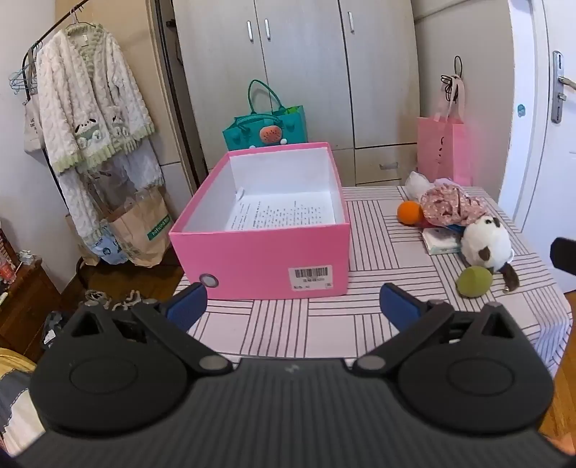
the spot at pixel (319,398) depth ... 0.049m
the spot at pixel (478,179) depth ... 0.738m
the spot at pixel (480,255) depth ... 0.288m
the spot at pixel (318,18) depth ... 0.889m
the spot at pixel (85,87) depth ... 0.746m
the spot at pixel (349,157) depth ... 1.244m
